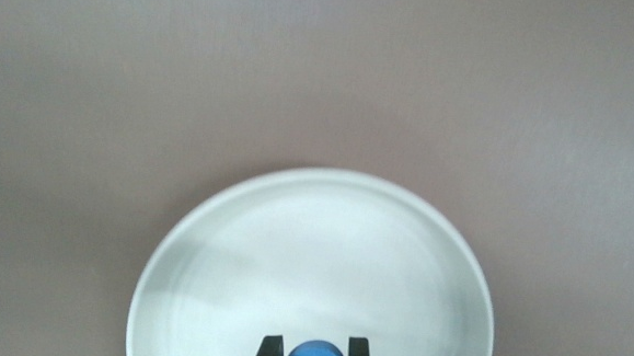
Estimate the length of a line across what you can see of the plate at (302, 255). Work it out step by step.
Physical size ≈ 18.4 cm
Opposite edges: (136, 288), (486, 288)
Apparent size = 486 - 136 = 350 px
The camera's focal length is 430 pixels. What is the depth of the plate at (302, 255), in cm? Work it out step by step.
Depth = focal length × physical size / apparent size = 430 × 18.4 / 350 = 22.6 cm
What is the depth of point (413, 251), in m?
0.236
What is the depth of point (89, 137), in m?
0.223
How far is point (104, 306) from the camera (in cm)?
24.2
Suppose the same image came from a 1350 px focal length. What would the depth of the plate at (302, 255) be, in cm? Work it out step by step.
Depth = focal length × physical size / apparent size = 1350 × 18.4 / 350 = 71.0 cm
